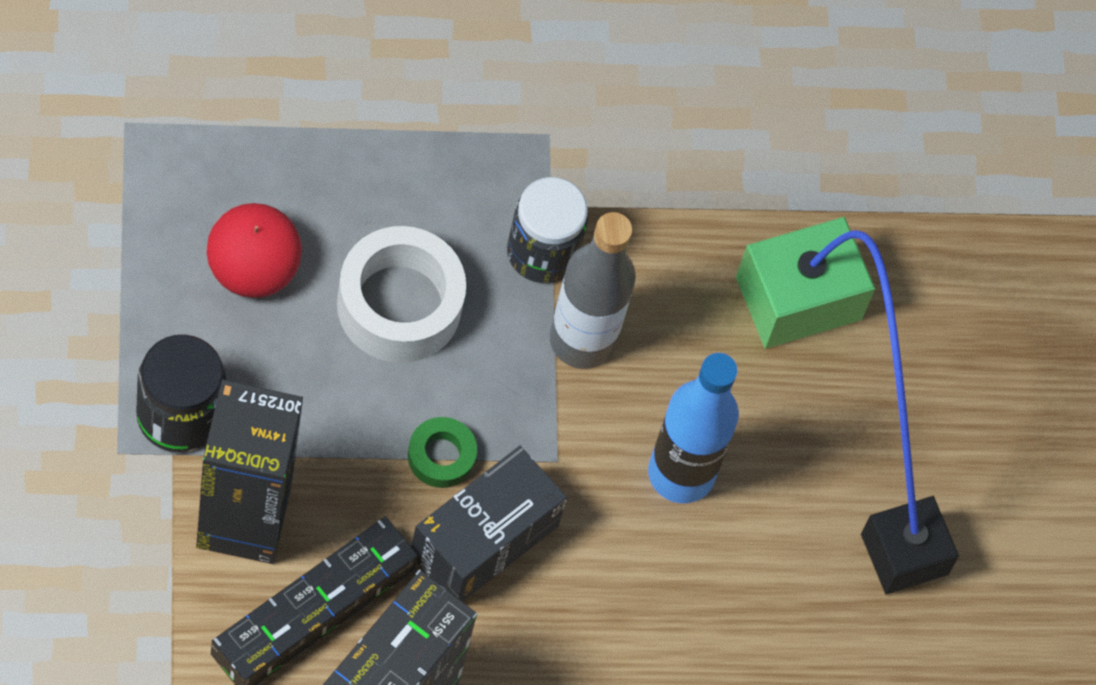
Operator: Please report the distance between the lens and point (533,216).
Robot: 11.8 feet
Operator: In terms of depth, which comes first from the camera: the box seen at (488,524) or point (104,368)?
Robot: the box seen at (488,524)
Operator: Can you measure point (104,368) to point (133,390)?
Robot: 3.0 feet
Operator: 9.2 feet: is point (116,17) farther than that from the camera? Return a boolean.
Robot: true
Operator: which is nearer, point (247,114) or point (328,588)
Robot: point (328,588)
